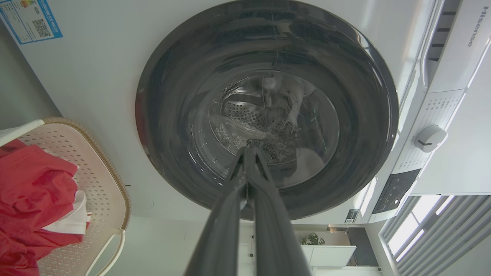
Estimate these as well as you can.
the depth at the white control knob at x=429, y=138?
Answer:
35.3 centimetres
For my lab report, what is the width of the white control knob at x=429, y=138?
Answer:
5.2 centimetres
